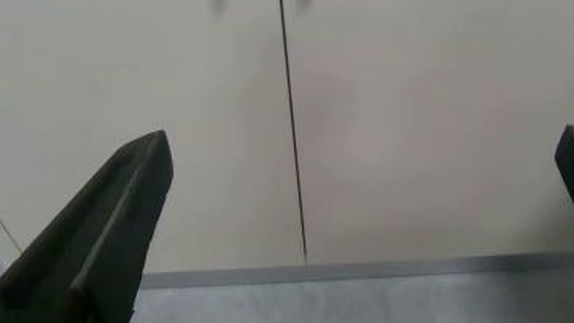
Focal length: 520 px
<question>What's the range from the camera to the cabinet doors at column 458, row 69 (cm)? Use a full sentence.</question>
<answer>The cabinet doors at column 458, row 69 lies at roughly 53.9 centimeters from the camera.</answer>
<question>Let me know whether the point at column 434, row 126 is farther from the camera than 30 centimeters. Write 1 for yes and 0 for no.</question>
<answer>1</answer>
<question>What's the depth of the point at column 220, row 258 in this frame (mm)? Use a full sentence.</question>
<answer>From where the picture was taken, the point at column 220, row 258 is about 745 millimeters away.</answer>
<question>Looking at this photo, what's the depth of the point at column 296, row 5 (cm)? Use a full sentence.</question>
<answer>The point at column 296, row 5 is at a depth of 49.7 centimeters.</answer>
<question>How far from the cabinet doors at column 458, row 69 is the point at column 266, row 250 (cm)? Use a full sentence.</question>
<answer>The real-world distance between the point at column 266, row 250 and the cabinet doors at column 458, row 69 is approximately 36.6 centimeters.</answer>
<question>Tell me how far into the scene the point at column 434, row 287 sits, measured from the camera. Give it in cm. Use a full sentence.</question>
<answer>The distance from the camera to the point at column 434, row 287 is 83.9 centimeters.</answer>
